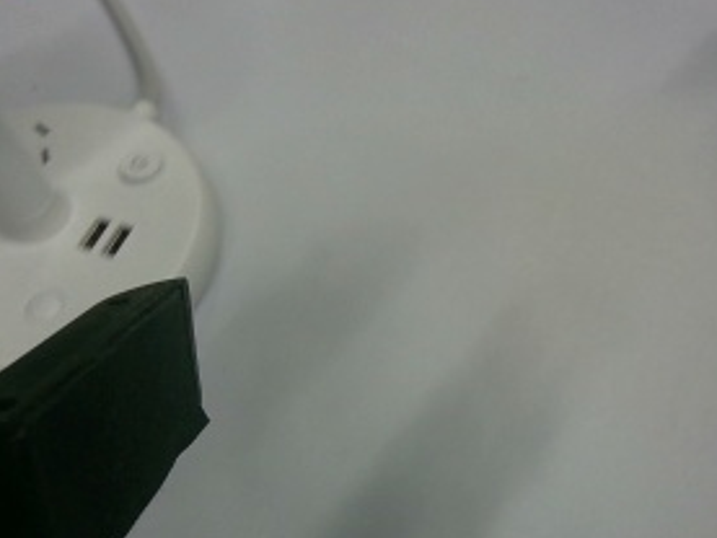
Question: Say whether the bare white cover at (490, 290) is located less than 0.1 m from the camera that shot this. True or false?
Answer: false

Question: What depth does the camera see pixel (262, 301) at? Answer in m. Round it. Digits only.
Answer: 0.23

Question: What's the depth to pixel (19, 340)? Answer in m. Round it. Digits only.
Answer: 0.19

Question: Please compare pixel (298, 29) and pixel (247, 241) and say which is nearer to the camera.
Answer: pixel (247, 241)

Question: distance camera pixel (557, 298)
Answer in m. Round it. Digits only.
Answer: 0.23

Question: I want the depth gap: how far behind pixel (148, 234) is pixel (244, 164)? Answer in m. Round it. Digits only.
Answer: 0.05

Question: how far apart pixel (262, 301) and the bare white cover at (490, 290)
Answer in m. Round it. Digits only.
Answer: 0.09

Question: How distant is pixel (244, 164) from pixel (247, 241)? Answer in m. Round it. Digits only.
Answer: 0.04

